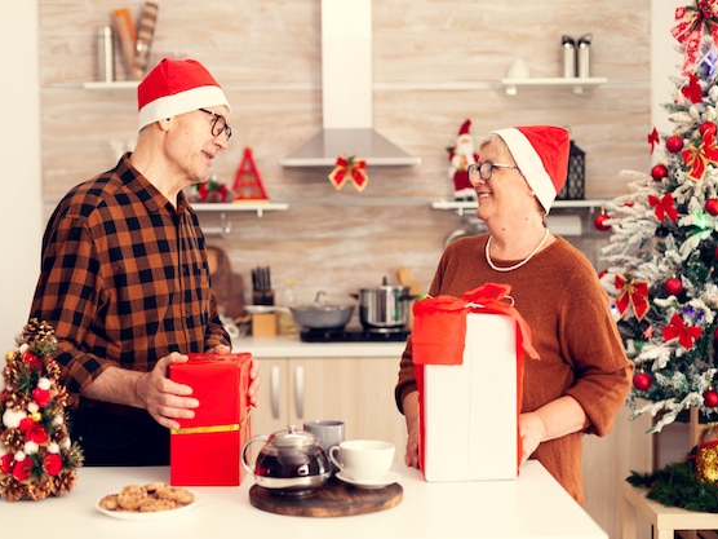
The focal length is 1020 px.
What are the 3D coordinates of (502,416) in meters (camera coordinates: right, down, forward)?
(0.28, 0.29, 2.01)

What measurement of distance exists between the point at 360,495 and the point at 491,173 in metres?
0.86

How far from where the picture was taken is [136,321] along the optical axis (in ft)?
7.82

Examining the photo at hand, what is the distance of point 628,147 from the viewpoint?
482 cm

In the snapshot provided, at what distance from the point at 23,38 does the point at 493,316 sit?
3.48 metres

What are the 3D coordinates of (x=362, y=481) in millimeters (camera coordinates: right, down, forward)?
(6, 396, 1911)

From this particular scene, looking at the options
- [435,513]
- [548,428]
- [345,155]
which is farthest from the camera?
[345,155]

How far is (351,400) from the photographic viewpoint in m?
4.29

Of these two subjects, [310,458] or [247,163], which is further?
[247,163]

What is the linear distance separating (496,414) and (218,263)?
2928 millimetres

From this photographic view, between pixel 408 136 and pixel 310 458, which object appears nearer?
pixel 310 458

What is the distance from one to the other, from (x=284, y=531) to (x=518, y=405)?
553mm

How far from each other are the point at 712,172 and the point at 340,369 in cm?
167

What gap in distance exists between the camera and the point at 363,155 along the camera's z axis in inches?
179

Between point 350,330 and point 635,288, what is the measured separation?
1.34m

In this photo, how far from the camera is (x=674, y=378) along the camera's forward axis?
3700 millimetres

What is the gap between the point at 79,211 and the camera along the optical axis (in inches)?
92.2

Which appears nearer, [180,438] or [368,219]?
[180,438]

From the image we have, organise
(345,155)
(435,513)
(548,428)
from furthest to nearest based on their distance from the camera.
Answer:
(345,155) → (548,428) → (435,513)

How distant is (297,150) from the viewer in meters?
4.62

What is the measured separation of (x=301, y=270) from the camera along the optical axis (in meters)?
4.87

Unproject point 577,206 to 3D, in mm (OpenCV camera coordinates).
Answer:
(1004, -290, 4699)

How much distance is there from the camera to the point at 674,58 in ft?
15.6
